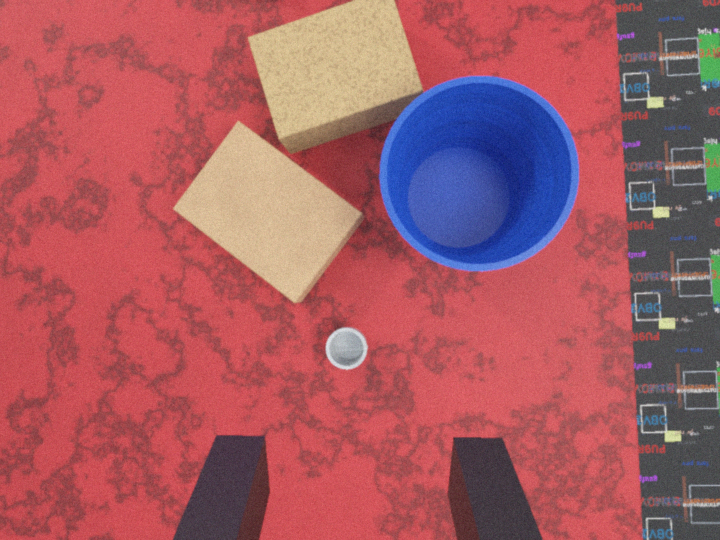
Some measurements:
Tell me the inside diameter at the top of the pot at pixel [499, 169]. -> 0.117 metres
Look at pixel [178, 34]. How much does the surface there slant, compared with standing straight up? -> 90°
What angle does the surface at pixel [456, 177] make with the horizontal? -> 0°
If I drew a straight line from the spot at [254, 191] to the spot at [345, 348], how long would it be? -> 0.147 metres
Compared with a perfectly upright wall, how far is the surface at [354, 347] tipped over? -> 90°
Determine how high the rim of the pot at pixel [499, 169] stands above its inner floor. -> 0.085 metres
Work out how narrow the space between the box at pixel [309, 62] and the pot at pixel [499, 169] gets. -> 0.025 metres
